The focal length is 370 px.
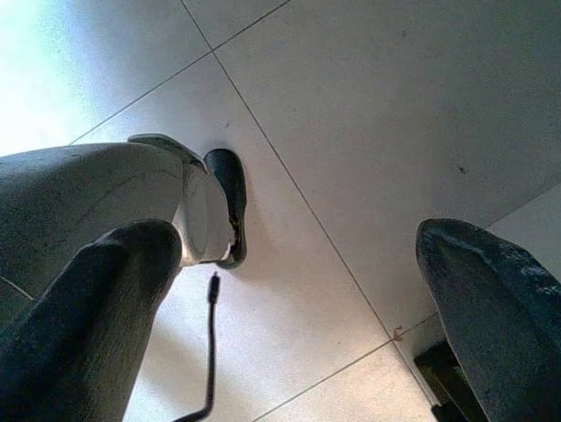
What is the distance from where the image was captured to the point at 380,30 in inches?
22.17

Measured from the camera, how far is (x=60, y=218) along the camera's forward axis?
0.407 ft

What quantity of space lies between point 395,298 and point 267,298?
8.70 inches

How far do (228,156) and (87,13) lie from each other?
302 mm

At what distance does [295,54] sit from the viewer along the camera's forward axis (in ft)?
1.874

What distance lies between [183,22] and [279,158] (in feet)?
0.827

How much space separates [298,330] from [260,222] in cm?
20.2

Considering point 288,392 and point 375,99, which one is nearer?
point 375,99

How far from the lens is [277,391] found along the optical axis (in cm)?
67.4

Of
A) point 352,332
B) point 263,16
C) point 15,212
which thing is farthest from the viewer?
point 352,332

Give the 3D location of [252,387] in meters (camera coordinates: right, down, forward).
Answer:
(-0.050, 0.316, 0.673)

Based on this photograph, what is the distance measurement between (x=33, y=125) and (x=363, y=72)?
0.533 metres

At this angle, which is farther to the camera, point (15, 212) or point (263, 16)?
point (263, 16)

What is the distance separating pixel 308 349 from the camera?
2.160 feet

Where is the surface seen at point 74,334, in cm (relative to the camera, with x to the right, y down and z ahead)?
(-3.2, 1.9, 5.9)

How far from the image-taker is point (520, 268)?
0.067 m

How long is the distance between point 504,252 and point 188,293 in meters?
0.616

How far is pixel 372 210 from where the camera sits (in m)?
0.613

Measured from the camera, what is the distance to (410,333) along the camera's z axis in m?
0.650

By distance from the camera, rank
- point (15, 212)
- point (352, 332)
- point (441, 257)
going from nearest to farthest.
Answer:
point (441, 257) < point (15, 212) < point (352, 332)

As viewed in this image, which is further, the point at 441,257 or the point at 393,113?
the point at 393,113

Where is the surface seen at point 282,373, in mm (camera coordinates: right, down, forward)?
(4, 289, 667)

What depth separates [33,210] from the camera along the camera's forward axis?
0.382 ft
